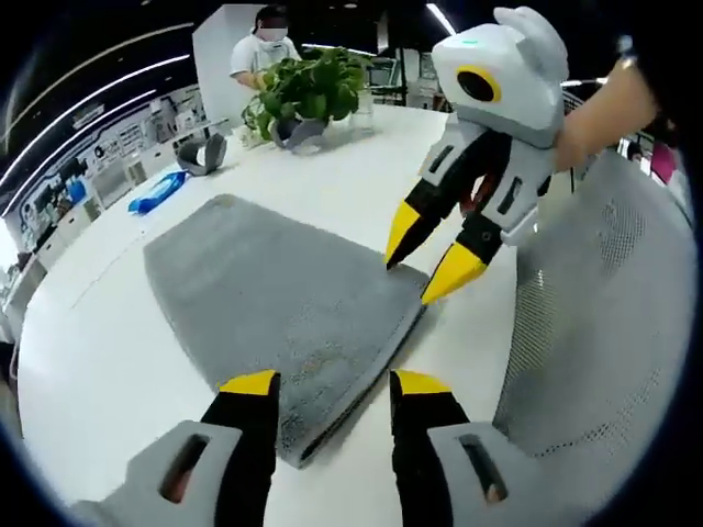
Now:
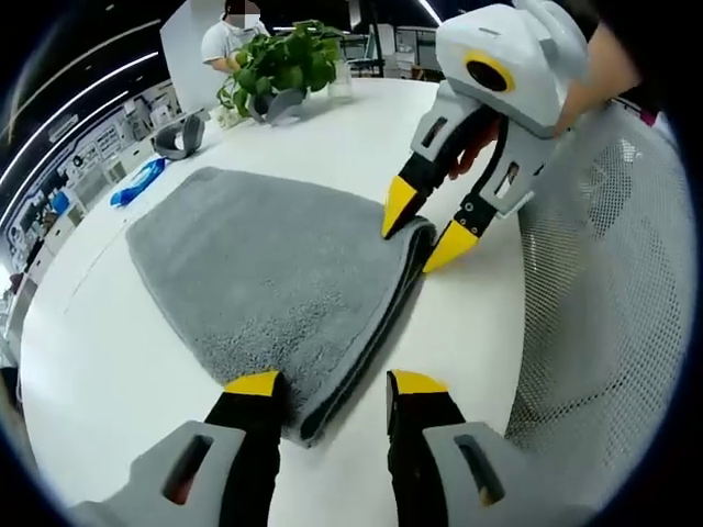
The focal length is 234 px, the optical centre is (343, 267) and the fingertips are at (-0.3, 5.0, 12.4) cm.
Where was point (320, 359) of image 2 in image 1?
[320, 397]
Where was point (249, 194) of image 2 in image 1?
[265, 230]
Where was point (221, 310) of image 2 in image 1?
[231, 341]
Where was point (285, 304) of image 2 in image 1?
[291, 345]
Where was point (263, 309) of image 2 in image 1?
[271, 345]
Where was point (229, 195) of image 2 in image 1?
[245, 228]
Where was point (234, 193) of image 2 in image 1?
[250, 226]
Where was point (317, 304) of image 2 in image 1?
[321, 350]
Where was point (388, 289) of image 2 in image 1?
[391, 339]
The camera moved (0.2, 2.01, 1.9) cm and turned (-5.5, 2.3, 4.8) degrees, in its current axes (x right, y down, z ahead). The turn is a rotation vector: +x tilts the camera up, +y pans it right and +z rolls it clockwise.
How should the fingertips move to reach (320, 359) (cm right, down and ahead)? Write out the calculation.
Match in image 1: (320, 397)
Lens distortion: too large to triangulate
Depth: about 11.7 cm
Right of the camera: about -1.2 cm
Down from the camera: about 4.9 cm
Offset = (right, down, depth) - fingertips = (-1.2, 4.9, 11.7) - (-0.3, 5.0, 12.4) = (-0.9, -0.1, -0.7) cm
Would the fingertips close on that exact spot? yes
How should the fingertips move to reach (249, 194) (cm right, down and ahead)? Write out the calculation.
Match in image 1: (265, 230)
Lens distortion: too large to triangulate
Depth: about 22.6 cm
Right of the camera: about -10.0 cm
Down from the camera: about -7.8 cm
Offset = (right, down, depth) - fingertips = (-10.0, -7.8, 22.6) - (-0.3, 5.0, 12.4) = (-9.7, -12.8, 10.2) cm
Would the fingertips close on that exact spot? no
